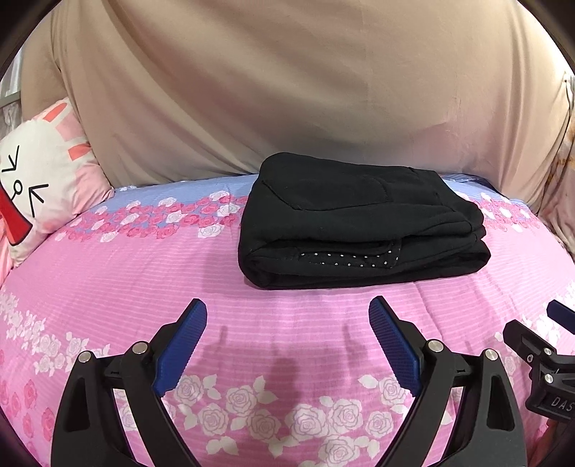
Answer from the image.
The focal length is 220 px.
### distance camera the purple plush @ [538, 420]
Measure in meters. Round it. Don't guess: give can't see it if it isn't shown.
can't see it

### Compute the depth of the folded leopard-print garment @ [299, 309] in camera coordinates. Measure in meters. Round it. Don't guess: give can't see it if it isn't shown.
can't see it

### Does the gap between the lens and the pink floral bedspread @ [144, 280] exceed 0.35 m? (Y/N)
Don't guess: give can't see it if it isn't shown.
N

